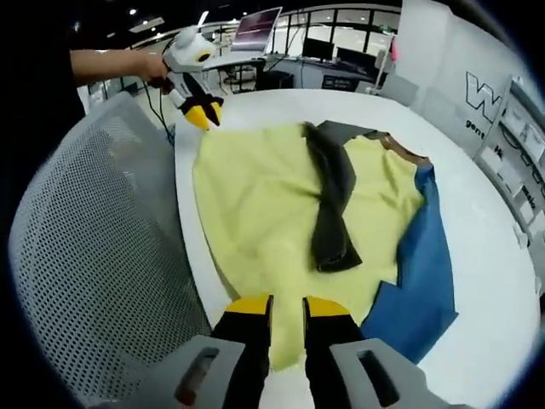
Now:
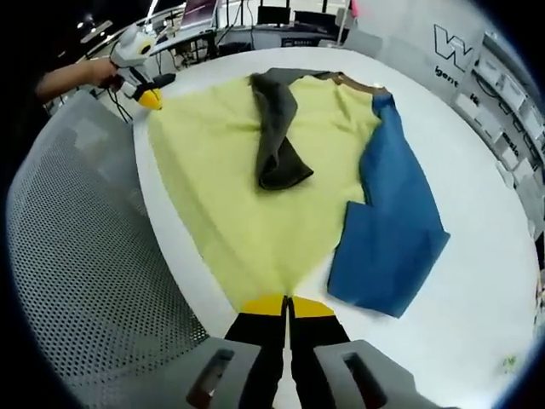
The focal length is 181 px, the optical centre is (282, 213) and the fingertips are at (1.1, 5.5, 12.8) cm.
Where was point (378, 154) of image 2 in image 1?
[417, 239]
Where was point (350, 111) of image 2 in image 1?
[398, 184]
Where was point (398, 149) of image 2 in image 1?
[433, 231]
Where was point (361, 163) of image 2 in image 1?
[400, 244]
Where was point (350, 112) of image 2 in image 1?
[398, 186]
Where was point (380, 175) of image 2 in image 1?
[414, 260]
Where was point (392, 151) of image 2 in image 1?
[428, 234]
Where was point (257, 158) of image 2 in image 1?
[314, 234]
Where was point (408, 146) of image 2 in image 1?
[442, 227]
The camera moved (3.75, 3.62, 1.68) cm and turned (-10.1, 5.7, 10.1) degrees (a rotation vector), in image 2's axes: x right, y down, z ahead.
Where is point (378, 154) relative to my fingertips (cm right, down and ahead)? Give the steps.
Match in image 1: (417, 239)
Lens distortion: too large to triangulate
Depth by eye ~ 17.0 cm
Right of the camera ~ 10.5 cm
Down from the camera ~ -6.4 cm
From the fingertips = (right, down, depth) - fingertips = (10.5, -6.4, 17.0) - (1.1, 5.5, 12.8) = (9.4, -11.9, 4.2) cm
Between the fingers? no
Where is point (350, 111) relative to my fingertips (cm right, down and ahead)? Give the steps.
Match in image 1: (398, 184)
Lens distortion: too large to triangulate
Depth by eye ~ 22.8 cm
Right of the camera ~ 10.3 cm
Down from the camera ~ -15.4 cm
From the fingertips = (right, down, depth) - fingertips = (10.3, -15.4, 22.8) - (1.1, 5.5, 12.8) = (9.2, -20.9, 10.0) cm
Between the fingers? no
